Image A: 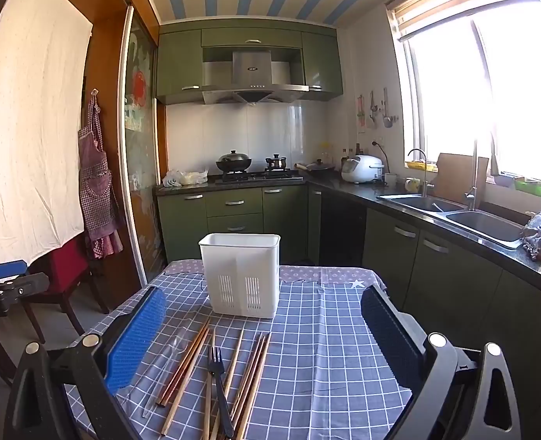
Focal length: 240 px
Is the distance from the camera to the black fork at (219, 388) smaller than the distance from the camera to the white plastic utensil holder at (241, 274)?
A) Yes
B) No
A)
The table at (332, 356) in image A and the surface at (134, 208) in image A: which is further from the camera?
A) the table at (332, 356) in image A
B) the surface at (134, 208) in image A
B)
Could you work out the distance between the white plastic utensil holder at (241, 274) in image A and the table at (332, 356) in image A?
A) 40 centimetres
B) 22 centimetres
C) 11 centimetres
B)
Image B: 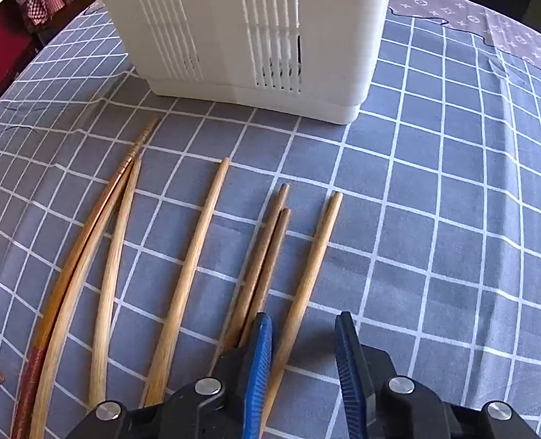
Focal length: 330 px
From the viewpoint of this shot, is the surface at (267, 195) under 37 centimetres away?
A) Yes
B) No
A)
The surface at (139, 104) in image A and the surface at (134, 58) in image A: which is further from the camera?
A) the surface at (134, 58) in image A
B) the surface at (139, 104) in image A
B)
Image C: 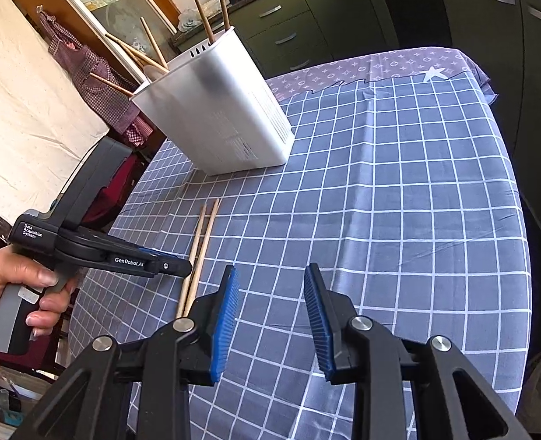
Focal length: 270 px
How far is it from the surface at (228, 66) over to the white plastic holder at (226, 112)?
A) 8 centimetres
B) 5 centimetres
B)
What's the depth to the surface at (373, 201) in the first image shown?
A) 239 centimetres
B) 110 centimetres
B)
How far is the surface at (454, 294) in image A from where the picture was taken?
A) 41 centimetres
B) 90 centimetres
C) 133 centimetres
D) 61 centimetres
D)
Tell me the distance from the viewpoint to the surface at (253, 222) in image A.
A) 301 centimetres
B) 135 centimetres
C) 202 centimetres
C)
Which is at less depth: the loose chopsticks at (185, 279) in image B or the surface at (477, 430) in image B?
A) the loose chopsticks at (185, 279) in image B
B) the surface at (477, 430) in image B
B)
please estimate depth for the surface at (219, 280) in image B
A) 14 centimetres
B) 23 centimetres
A)
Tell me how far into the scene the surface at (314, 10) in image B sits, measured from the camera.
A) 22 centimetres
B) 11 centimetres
B)
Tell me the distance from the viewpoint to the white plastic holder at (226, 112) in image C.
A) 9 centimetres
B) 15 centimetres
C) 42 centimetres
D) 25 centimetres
D)
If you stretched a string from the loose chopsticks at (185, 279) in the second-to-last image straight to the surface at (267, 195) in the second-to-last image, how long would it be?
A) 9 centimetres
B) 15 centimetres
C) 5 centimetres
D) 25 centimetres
C)
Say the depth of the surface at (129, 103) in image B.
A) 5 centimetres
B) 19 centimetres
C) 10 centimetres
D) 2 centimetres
B)
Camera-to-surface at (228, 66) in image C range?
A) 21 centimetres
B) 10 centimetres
A)
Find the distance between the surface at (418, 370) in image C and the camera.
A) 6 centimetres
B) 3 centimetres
A)
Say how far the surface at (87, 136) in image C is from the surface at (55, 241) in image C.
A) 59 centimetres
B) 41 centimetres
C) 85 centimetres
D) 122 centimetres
D)
